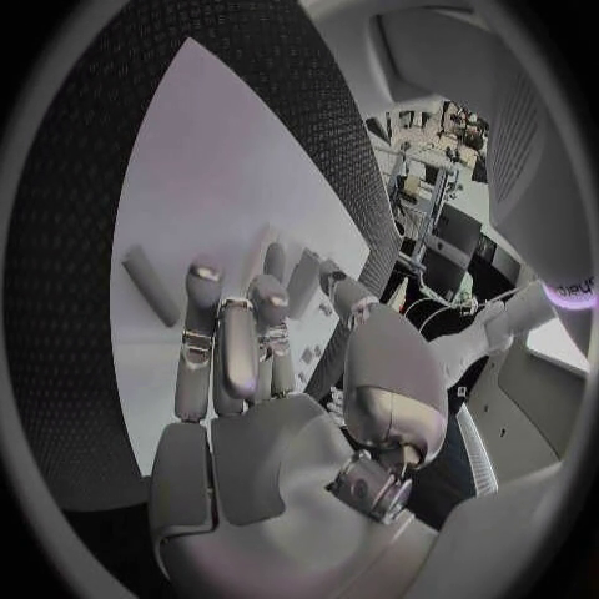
(1) Q: distance between the spot at (162, 383) and the spot at (372, 286)? [cm] Just the number.
Solution: 50.7
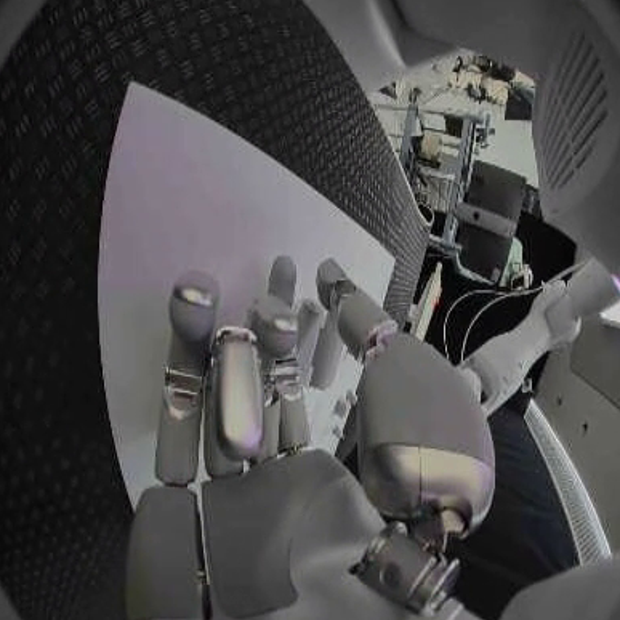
(2) Q: distance between the spot at (144, 314) and the spot at (124, 426)? [cm] Just the number.
Solution: 5.1
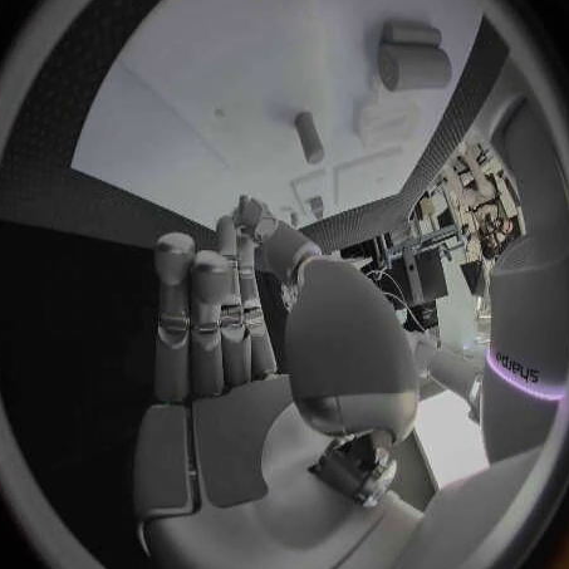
(3) Q: distance between the spot at (295, 216) and the spot at (197, 109)? [cm] Just the number.
Solution: 24.1
